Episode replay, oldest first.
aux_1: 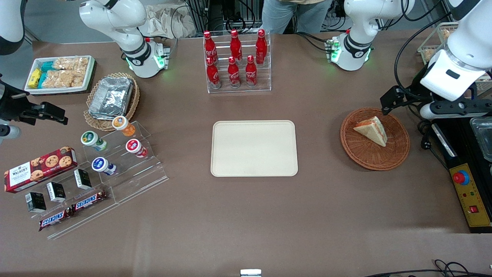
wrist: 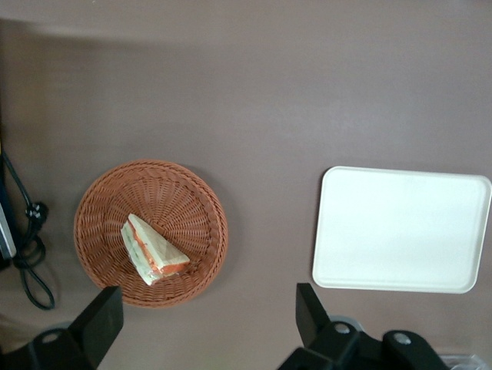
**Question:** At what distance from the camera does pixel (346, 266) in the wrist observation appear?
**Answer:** 65.6 cm.

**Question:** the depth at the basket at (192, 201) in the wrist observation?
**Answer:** 60.5 cm.

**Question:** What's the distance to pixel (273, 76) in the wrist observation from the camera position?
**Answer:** 60.1 cm.

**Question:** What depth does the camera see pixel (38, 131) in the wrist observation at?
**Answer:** 59.1 cm.

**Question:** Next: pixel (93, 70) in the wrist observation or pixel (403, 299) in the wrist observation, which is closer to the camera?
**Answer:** Pixel (93, 70) in the wrist observation.

